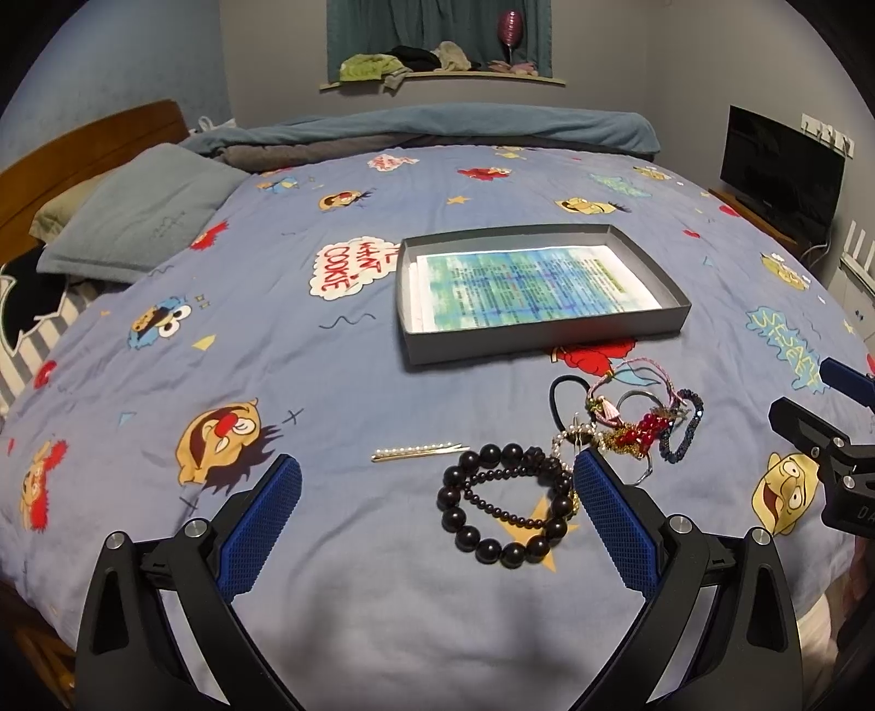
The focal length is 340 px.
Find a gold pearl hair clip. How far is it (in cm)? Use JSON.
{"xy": [399, 453], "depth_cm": 23.3}
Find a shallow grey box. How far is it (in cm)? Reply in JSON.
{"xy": [438, 347], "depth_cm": 28.0}
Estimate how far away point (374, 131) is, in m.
0.931
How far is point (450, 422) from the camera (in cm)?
25.0
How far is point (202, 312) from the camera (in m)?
0.371
